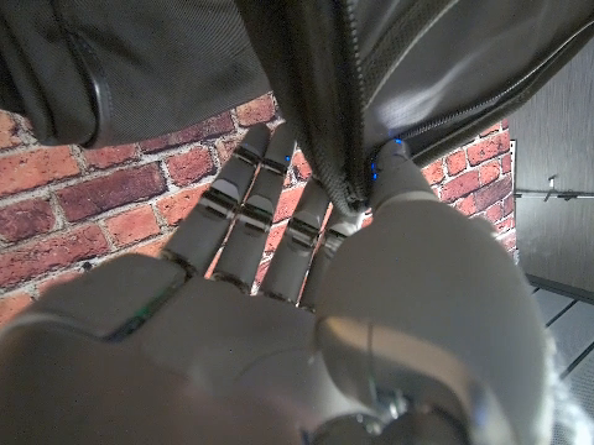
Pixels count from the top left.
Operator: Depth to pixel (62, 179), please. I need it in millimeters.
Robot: 500 millimetres
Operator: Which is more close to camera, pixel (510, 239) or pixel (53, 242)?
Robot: pixel (53, 242)
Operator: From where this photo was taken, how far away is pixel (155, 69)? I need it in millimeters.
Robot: 206 millimetres
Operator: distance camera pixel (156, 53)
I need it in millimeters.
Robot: 202 millimetres
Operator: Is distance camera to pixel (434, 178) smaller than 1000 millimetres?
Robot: yes
